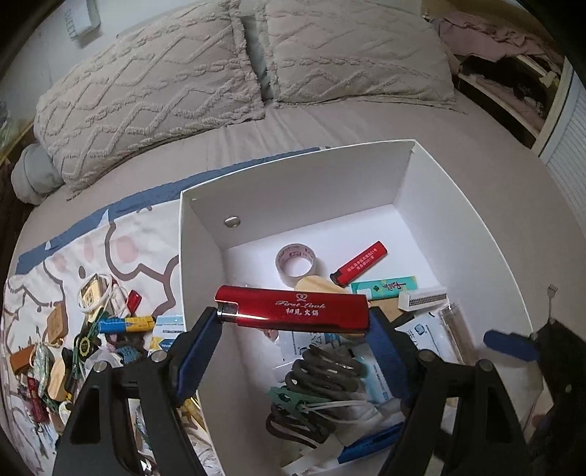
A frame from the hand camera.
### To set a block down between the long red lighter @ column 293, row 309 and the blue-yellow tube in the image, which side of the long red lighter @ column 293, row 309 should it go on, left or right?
left

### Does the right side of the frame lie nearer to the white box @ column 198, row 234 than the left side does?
no

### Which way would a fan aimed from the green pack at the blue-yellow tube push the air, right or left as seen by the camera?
left

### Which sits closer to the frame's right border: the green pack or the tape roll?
the green pack

